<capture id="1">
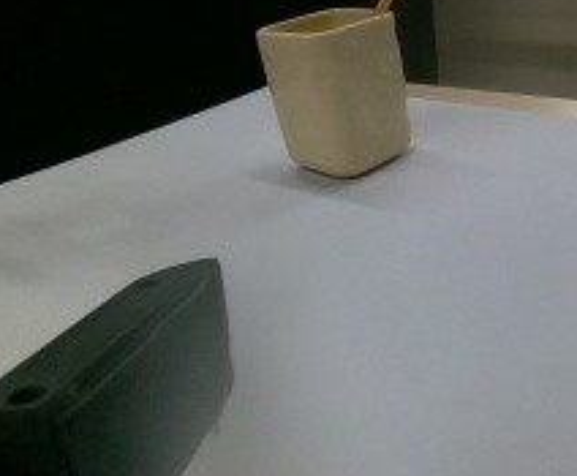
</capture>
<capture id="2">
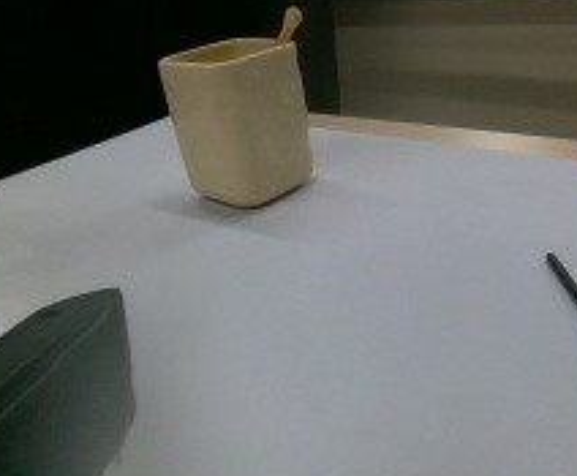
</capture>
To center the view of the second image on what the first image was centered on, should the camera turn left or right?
left

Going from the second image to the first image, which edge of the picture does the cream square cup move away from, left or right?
left

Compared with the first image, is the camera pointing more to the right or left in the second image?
right

